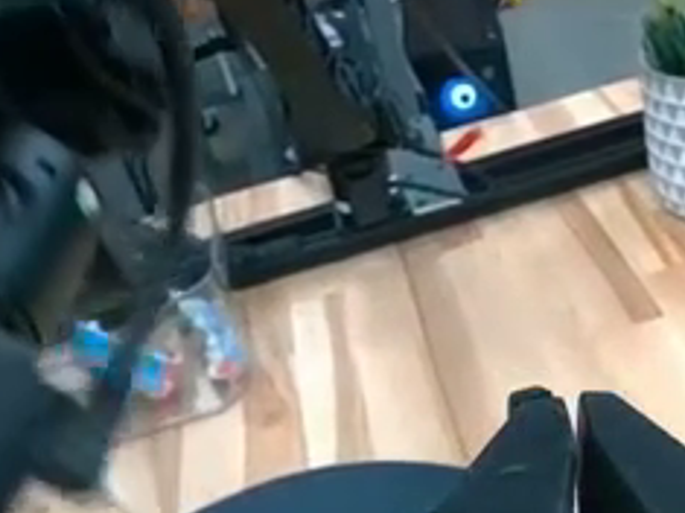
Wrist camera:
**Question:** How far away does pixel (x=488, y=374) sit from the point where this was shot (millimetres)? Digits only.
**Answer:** 651

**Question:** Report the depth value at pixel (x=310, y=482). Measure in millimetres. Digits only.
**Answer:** 611

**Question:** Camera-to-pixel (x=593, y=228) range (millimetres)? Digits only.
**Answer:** 763

